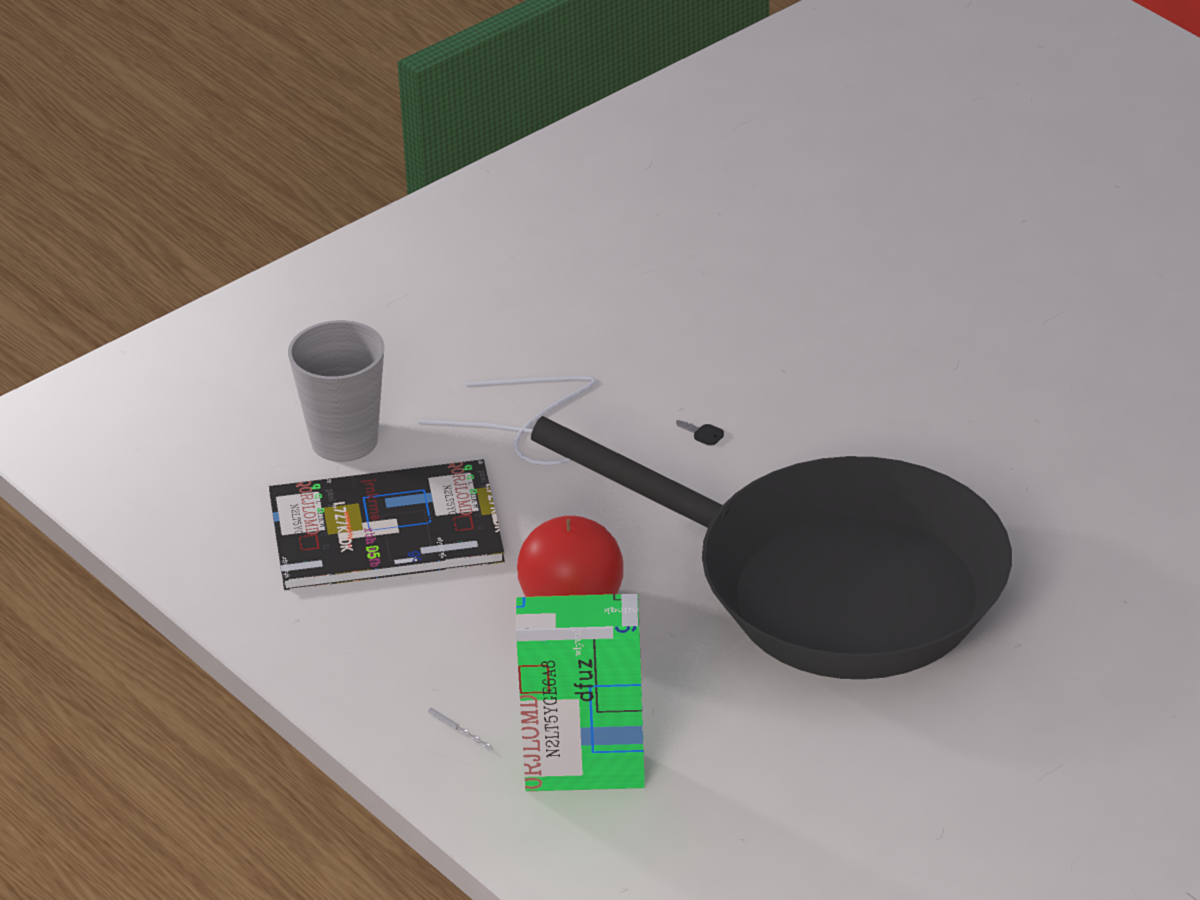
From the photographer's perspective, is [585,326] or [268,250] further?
[268,250]

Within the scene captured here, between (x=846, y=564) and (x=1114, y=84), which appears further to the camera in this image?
(x=1114, y=84)

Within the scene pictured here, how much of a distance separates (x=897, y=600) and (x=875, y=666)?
0.337 ft

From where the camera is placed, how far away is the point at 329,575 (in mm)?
3199

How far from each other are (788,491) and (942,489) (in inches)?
4.81

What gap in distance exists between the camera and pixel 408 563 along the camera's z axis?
10.510ft

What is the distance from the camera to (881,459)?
3.23m

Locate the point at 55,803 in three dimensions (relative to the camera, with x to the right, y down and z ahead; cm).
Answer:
(-58.4, 37.9, 435.3)

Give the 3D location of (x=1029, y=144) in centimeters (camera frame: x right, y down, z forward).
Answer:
(38.6, -27.4, 364.6)

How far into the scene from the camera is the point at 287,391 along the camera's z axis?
133.80 inches

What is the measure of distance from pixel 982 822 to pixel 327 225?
2354 mm

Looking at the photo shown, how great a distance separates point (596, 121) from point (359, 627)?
715 millimetres

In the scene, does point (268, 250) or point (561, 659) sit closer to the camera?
point (561, 659)

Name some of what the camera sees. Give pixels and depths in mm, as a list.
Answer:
- cup (339, 386): 3261 mm
- book (385, 524): 3242 mm

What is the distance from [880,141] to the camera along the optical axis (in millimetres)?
3657

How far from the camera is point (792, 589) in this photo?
3.17 m

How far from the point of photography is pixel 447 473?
329.0 cm

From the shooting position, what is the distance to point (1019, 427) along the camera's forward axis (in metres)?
3.33
